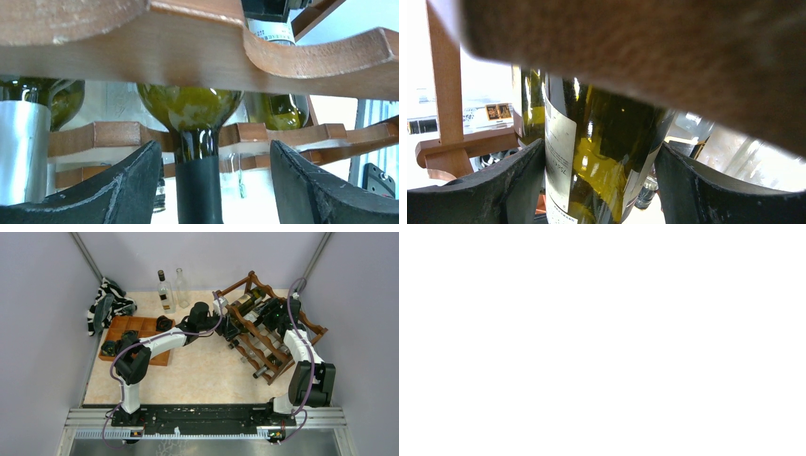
Measured at the fingertips, my distance to the wine bottle at (198, 181) is 2.1cm.
From the fingertips, the distance to the wine rack at (195, 50) comes to 7.9cm.
